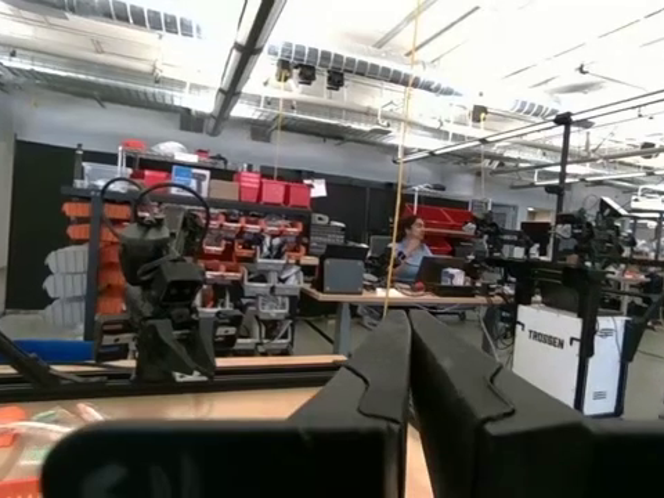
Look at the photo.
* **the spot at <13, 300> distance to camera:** 389 centimeters.
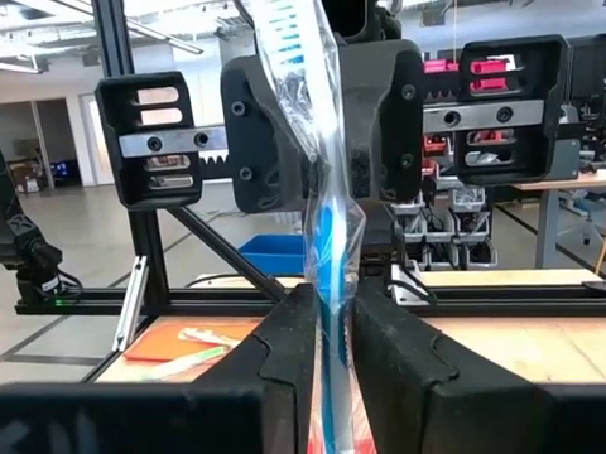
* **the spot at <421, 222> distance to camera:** 217 centimeters.
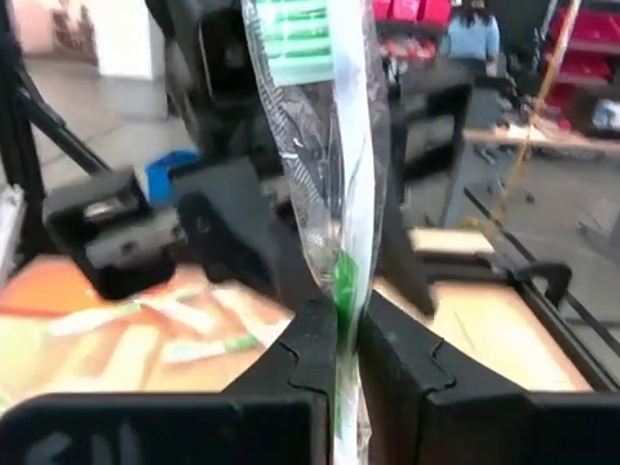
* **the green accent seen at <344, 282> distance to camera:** 10 centimeters.
